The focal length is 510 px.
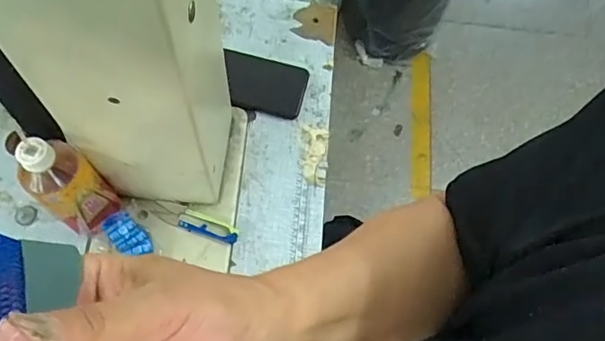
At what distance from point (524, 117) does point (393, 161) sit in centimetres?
42.2

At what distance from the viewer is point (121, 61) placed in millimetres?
394

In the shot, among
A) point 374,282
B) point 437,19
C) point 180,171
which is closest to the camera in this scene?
point 374,282

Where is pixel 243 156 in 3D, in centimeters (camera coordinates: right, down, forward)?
(-8.2, -1.9, 71.5)

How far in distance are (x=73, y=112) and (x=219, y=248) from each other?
260 mm

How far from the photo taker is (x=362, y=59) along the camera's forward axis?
5.202 ft

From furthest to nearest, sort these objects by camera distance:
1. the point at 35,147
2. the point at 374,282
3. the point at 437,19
1. the point at 437,19
2. the point at 35,147
3. the point at 374,282

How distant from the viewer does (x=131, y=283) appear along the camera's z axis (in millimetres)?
230

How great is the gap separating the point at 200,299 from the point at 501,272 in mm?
183

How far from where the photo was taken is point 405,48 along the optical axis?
1521mm

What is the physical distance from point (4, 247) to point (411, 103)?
1.440 metres

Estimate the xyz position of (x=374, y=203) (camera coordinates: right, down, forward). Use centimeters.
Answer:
(20.9, 9.5, 148.1)

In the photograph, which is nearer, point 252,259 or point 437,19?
point 252,259

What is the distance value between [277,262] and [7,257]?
467 mm

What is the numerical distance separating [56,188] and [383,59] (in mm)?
1193

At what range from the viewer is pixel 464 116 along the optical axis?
1541mm

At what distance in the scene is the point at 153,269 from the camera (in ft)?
0.769

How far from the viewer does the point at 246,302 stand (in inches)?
9.45

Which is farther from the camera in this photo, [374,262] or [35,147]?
[35,147]

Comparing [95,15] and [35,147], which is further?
[35,147]

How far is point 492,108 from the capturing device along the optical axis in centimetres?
155.4

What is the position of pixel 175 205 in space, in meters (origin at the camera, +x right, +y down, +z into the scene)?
(-0.167, 0.045, 0.672)

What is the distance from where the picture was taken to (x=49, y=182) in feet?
1.768
